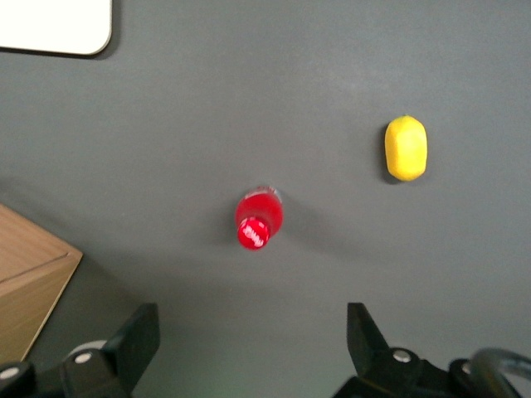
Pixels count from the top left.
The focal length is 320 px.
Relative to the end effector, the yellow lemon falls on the right.
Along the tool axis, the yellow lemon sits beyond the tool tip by 252 mm.
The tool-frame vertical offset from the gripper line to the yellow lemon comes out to 93 mm up.
